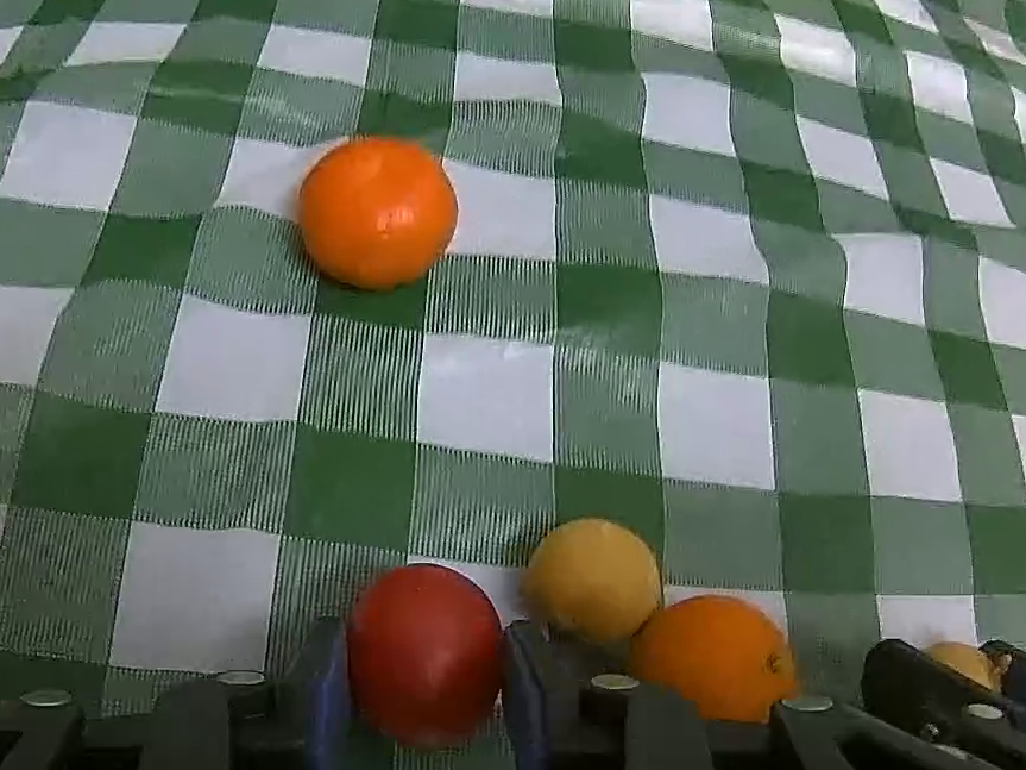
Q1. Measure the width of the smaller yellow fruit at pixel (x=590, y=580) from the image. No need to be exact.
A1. roughly 3 cm

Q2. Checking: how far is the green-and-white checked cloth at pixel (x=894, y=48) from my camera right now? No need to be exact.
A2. roughly 31 cm

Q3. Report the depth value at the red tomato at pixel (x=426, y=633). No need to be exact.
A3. roughly 14 cm

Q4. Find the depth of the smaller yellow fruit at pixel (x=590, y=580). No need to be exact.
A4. roughly 18 cm

